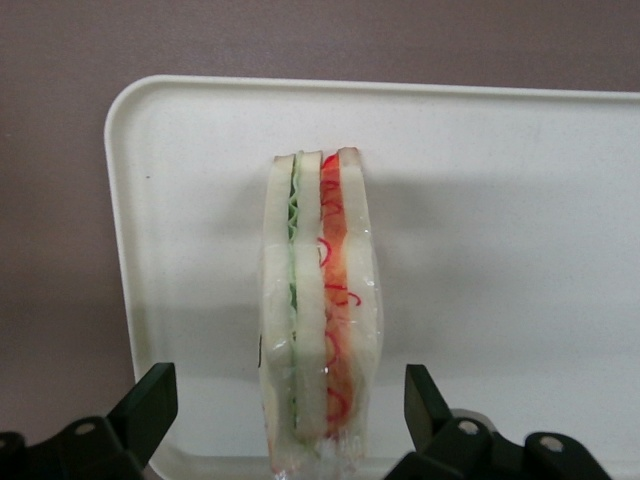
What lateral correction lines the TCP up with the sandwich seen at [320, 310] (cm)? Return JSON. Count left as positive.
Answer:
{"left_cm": -1.1}
